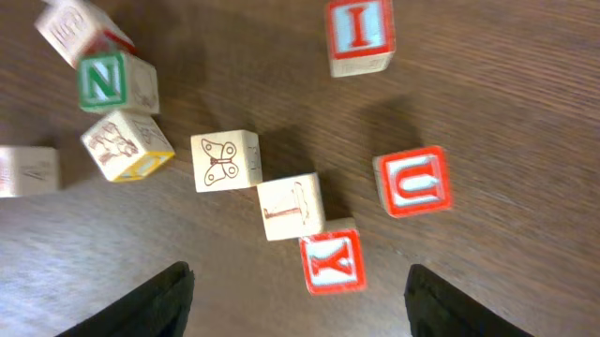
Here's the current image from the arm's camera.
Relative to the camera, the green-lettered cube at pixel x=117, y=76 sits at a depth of 0.168 meters.
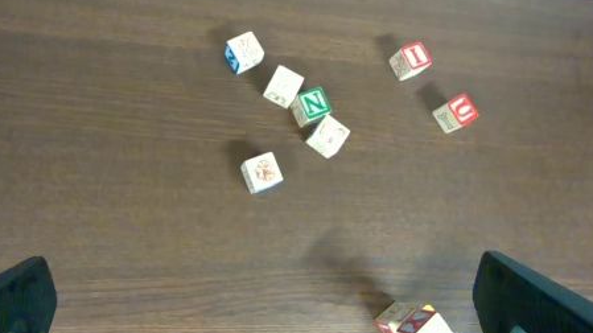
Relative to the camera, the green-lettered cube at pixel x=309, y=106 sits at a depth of 0.449 meters.
